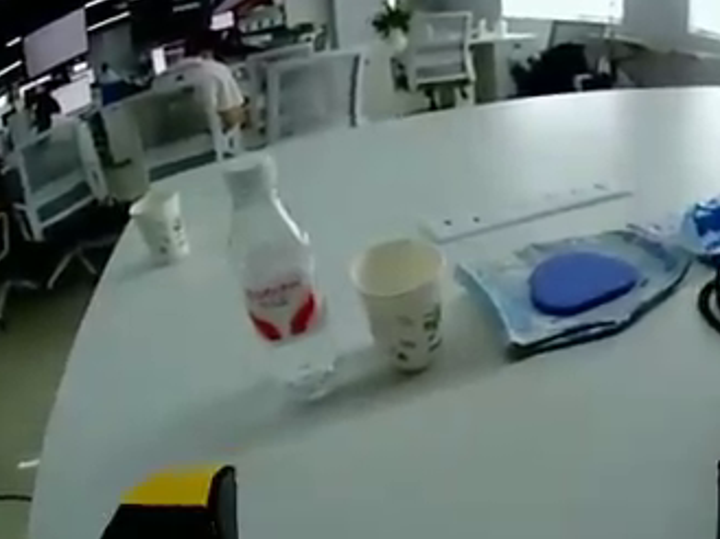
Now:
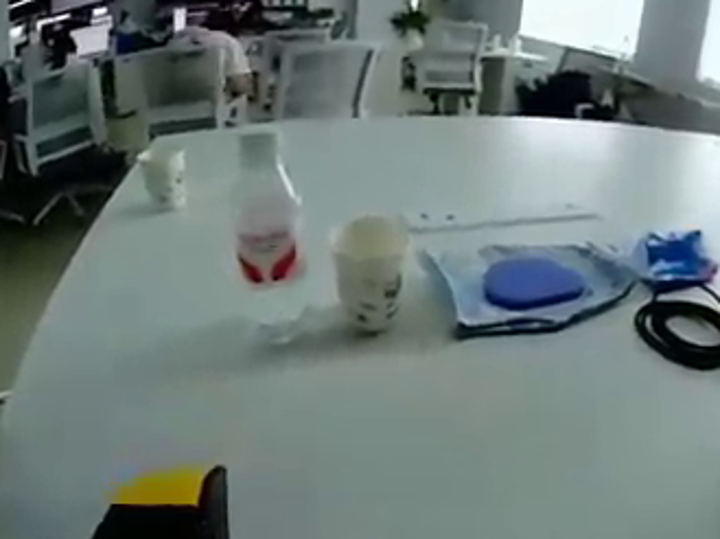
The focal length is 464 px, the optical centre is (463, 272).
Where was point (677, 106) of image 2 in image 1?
[672, 62]
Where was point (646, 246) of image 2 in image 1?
[694, 219]
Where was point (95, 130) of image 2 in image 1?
[93, 185]
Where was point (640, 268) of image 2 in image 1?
[691, 244]
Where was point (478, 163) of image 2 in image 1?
[489, 155]
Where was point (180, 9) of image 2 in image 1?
[158, 50]
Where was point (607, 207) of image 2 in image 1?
[635, 181]
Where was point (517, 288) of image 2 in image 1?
[566, 290]
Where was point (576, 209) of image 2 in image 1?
[606, 188]
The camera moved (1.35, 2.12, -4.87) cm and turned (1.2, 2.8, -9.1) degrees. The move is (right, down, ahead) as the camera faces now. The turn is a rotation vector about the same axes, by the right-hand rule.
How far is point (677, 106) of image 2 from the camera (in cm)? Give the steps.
Same point in image 1: (672, 62)
Lens distortion: too large to triangulate
Depth by eye ≈ 232.7 cm
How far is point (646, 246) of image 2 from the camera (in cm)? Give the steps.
Same point in image 1: (694, 219)
Lens distortion: too large to triangulate
Depth by eye ≈ 51.5 cm
